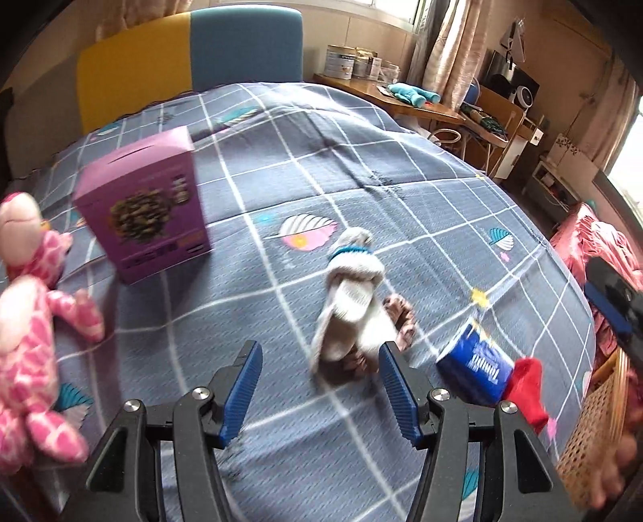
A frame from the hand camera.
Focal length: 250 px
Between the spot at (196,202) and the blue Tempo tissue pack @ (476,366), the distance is 0.274 metres.
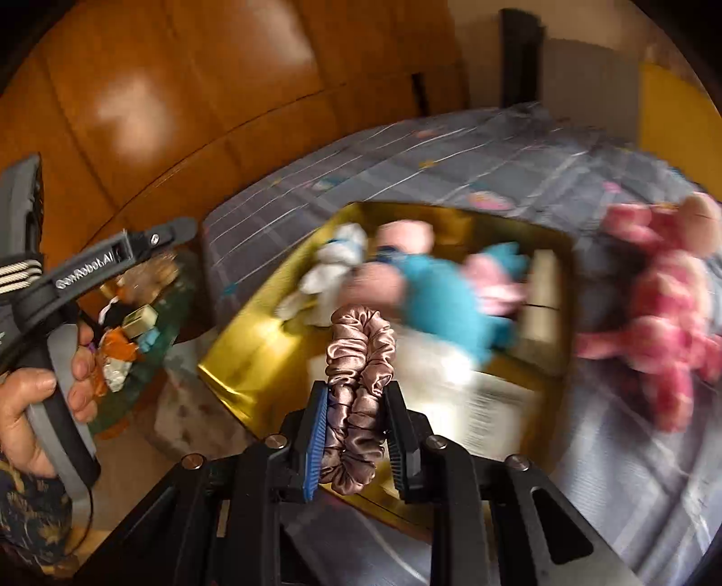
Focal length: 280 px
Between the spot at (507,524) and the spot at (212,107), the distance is 0.934 metres.
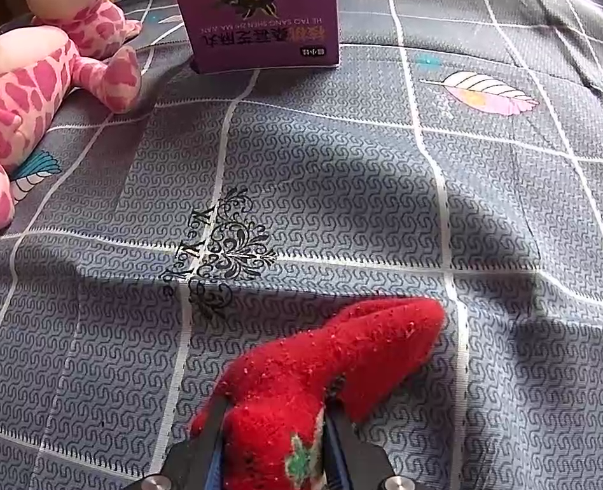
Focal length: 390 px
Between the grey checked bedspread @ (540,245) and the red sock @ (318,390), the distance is 0.126 metres.
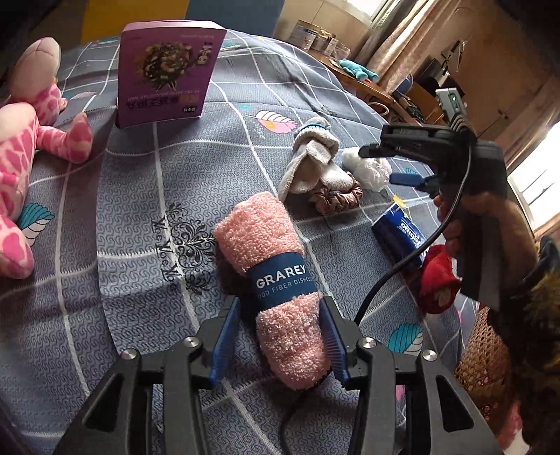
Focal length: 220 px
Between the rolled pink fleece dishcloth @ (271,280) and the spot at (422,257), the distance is 0.184 metres.
